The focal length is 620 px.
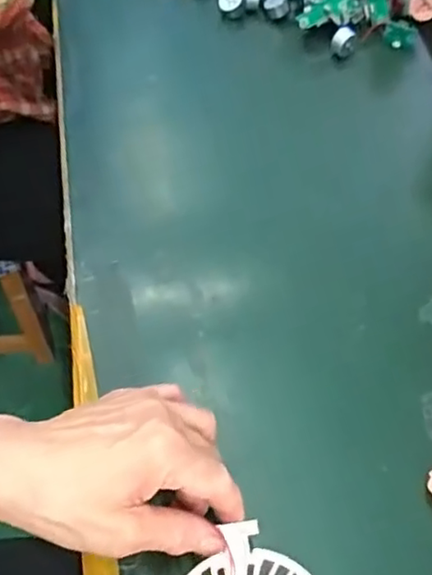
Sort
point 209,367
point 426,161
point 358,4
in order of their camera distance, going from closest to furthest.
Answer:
point 209,367 < point 426,161 < point 358,4

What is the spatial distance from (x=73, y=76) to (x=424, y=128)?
0.322 metres

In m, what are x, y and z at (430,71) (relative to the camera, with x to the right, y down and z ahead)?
(0.208, -0.206, 0.623)

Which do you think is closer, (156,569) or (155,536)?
(155,536)

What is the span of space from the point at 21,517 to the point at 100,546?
4.1 cm

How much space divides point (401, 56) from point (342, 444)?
410 millimetres

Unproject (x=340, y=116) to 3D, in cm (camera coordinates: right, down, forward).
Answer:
(11.4, -15.4, 58.9)

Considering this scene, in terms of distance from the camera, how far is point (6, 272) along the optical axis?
959mm

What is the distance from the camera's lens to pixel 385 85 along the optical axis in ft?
2.031

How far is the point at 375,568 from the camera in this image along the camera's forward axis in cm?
35.5

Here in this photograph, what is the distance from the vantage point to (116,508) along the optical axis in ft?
0.962

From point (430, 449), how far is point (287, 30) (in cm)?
43.4

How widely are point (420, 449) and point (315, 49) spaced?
1.346 feet

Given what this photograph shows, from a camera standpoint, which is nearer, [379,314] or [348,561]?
[348,561]

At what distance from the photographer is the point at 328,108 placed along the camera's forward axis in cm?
59.2

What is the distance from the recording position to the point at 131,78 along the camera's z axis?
0.601 metres

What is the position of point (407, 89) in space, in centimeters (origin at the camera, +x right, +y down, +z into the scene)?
(18.4, -18.7, 61.5)

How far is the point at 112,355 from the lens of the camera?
0.437 metres

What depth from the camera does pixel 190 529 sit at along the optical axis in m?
0.318

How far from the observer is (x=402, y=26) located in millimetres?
631

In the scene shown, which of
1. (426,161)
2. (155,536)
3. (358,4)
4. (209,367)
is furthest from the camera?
(358,4)

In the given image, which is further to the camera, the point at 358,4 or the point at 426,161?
the point at 358,4

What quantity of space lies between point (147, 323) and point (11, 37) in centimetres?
52.8
